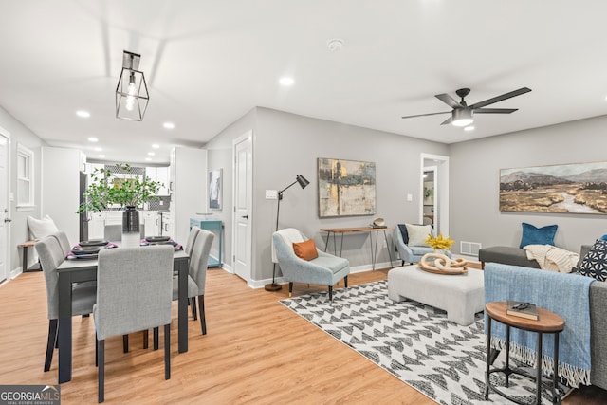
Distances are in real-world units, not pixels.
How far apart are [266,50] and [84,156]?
6.63 metres

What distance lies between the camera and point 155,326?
2010mm

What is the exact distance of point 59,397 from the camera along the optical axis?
5.93ft

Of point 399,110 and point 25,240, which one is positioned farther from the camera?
point 25,240

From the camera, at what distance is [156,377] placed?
79.7 inches

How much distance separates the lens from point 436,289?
10.2 ft

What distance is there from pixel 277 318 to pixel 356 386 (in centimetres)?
128

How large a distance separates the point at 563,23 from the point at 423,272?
8.17 ft

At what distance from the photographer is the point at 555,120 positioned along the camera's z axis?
4676mm

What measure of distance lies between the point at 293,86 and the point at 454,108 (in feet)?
5.94

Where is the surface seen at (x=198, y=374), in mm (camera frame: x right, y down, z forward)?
(-726, 1189, 2076)

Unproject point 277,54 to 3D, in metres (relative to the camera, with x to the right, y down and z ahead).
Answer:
(-0.23, -1.31, 2.65)

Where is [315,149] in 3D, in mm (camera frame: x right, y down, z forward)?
(181, -809, 4570)

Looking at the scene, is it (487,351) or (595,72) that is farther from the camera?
(595,72)

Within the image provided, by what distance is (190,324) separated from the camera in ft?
9.54

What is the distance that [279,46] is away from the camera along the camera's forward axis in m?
2.51

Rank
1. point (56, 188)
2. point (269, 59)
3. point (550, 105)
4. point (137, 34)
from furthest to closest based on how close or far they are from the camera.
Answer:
point (56, 188), point (550, 105), point (269, 59), point (137, 34)

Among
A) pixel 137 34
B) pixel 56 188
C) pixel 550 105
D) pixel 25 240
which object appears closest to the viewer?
pixel 137 34

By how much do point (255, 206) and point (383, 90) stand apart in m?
2.15

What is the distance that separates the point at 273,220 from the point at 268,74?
194cm

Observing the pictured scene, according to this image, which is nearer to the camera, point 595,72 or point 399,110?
point 595,72

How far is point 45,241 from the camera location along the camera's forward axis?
6.57 ft

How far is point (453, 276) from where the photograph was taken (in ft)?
10.6
